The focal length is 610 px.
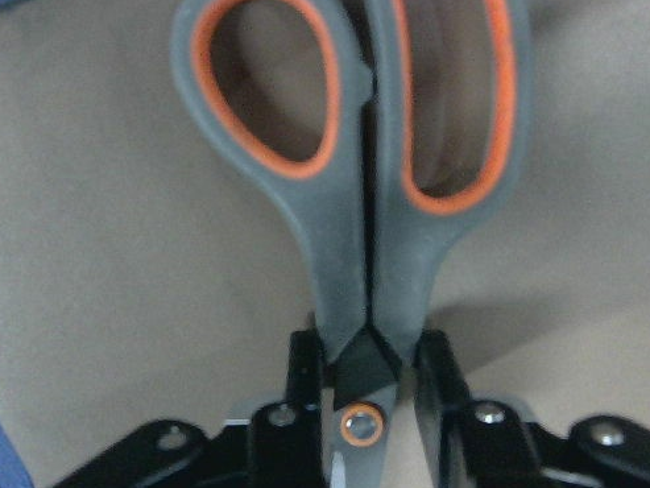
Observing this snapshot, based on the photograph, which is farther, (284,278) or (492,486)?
(284,278)

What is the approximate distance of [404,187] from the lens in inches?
5.25

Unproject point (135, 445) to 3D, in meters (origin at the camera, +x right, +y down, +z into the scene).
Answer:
(-0.031, 0.033, 0.102)

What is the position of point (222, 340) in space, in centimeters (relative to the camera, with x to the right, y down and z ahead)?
(-2.5, 2.3, 14.9)

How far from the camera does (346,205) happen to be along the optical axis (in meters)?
0.133

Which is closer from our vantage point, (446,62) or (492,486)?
(492,486)

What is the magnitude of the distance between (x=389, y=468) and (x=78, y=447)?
0.078 meters

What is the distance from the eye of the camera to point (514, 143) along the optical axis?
13.7 centimetres

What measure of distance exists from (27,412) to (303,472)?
8.9 centimetres

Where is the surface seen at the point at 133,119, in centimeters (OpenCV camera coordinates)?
(-4.4, -2.9, 14.0)

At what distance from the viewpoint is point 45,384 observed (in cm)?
14.7

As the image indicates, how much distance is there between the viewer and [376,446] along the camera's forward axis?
14.4 centimetres

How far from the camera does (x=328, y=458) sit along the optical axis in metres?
0.145

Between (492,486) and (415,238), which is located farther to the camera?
(415,238)

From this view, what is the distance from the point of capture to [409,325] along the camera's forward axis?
0.142 metres

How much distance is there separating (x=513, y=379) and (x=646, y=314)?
0.038m

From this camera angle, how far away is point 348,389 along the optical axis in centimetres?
14.3

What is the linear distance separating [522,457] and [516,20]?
0.092 meters

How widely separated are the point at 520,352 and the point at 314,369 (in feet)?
0.192

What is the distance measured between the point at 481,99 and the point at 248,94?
0.179ft

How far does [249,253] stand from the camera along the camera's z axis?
0.147 meters
